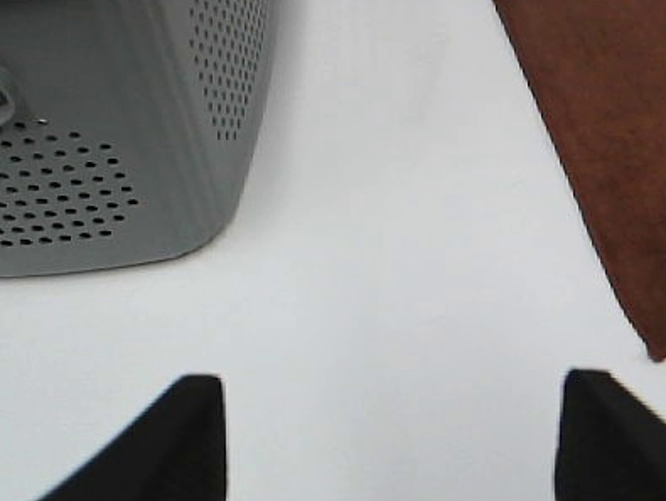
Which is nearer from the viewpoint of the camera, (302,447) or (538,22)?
(302,447)

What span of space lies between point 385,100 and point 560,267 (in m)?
0.17

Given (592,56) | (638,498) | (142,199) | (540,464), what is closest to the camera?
(638,498)

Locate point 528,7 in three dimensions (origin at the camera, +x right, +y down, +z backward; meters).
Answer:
(0.138, -0.171, -0.574)

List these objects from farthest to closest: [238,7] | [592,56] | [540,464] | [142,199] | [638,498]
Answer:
[592,56] > [238,7] > [142,199] > [540,464] > [638,498]

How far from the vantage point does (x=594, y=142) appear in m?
0.48

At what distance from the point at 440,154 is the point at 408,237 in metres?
0.07

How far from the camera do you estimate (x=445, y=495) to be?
0.37 m

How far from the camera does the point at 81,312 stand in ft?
1.49

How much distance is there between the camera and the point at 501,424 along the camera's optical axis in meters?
0.38

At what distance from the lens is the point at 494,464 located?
0.37 m

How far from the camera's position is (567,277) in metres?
0.43

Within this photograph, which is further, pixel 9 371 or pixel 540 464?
pixel 9 371

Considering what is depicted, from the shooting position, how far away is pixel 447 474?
37.2 centimetres

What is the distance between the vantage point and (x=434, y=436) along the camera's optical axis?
1.261 feet

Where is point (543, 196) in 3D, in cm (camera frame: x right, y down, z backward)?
(12.0, -3.1, -46.5)

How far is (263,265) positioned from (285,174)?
0.07 m

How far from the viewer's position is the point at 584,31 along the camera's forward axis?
1.808 ft

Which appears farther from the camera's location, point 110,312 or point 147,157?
point 110,312

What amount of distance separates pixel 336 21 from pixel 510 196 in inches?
8.12

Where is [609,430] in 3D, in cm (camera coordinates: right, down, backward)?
(3.2, 2.1, -9.7)

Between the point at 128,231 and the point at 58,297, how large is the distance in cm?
5.8

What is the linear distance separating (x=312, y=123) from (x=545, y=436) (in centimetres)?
24.7
